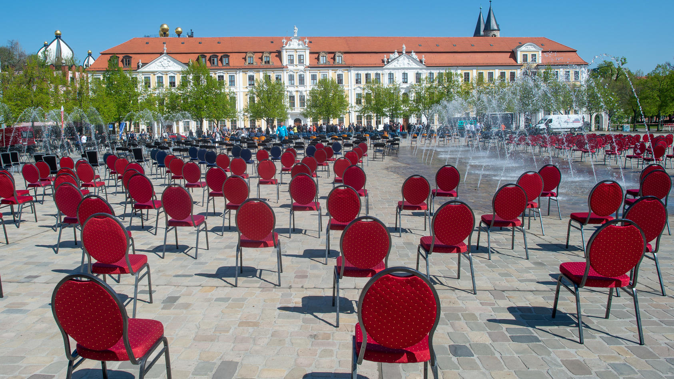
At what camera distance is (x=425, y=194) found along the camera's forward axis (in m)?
7.55

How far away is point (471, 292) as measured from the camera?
5.32 metres

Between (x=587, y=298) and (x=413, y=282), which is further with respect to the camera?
(x=587, y=298)

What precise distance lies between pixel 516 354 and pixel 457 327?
64 centimetres

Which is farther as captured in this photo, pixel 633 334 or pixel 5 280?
pixel 5 280

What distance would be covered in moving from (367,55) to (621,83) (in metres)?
34.5

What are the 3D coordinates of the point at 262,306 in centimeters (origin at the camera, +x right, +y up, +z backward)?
(-79, -125, -496)

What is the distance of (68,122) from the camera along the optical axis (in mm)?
42031

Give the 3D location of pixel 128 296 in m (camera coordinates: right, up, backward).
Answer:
(-2.35, -1.21, -5.23)

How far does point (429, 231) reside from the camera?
834cm

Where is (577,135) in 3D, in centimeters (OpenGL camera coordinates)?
(1229, 273, -2370)

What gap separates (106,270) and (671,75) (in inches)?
2063

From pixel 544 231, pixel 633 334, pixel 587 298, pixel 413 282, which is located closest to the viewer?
pixel 413 282

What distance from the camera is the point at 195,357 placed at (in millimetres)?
3869

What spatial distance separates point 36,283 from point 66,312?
11.7ft

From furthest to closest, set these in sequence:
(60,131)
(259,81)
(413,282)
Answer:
(259,81)
(60,131)
(413,282)

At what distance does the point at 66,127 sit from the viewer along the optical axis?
42.1 meters

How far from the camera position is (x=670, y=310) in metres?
4.70

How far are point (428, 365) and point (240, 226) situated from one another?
9.08 ft

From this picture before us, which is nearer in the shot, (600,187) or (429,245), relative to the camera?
(429,245)

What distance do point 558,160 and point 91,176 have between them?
20.2 m

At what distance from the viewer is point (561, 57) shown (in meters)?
70.6

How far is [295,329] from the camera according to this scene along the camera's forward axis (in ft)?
14.4
